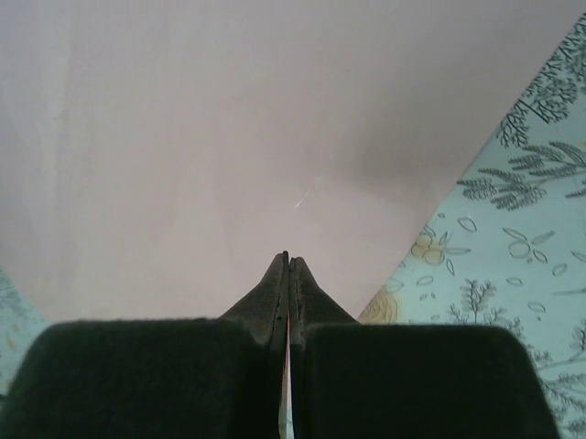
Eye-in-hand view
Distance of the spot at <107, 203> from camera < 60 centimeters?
Yes.
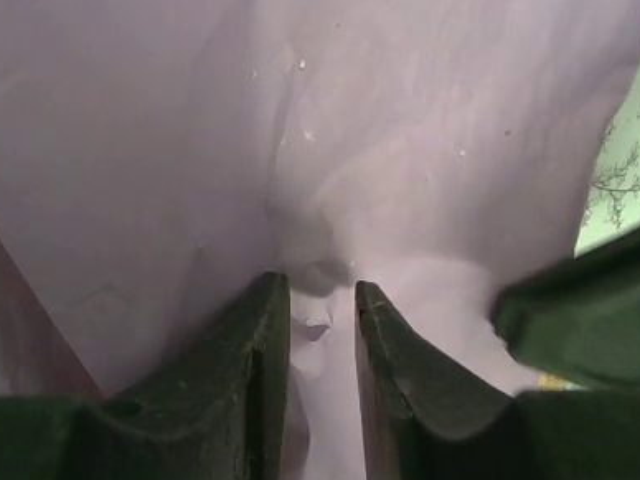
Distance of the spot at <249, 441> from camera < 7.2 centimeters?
No.
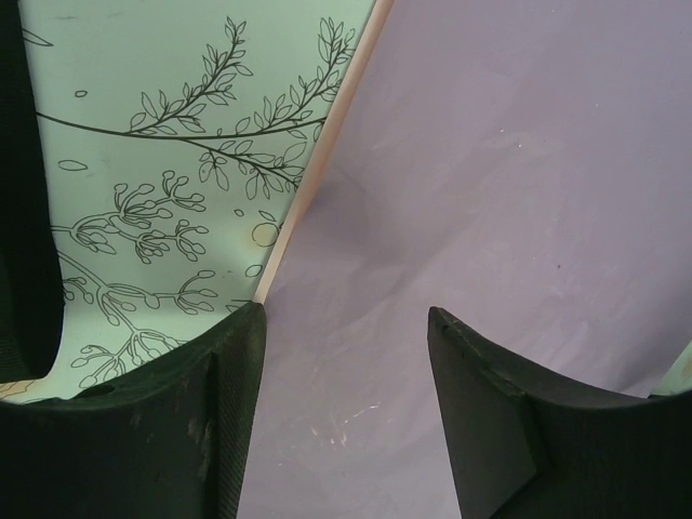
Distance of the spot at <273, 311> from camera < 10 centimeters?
No.
